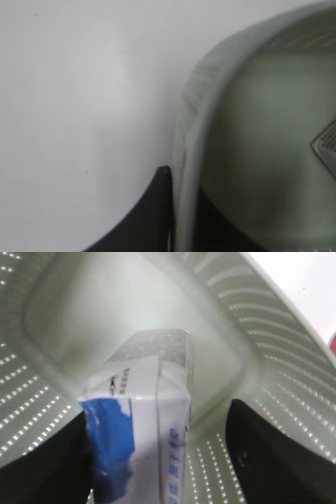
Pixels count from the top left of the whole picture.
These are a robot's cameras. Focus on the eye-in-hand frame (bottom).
The basket wall @ (273, 372) sits 9.7 inches from the camera.
Taking depth into account, the basket wall @ (273, 372) and the spot at (221, 390) are 2.0 inches apart.
The distance separating the spot at (226, 397) and the spot at (228, 448) is roughly 5.5 inches.
Checking the spot at (131, 292) against the spot at (118, 440), the farther from the camera turns out to be the spot at (131, 292).
The estimated depth of the spot at (9, 345) from the camera is 8.5 inches.
The range from the camera to the spot at (228, 448) is 4.6 inches.
The camera sees the spot at (221, 390) at a depth of 9.9 inches.
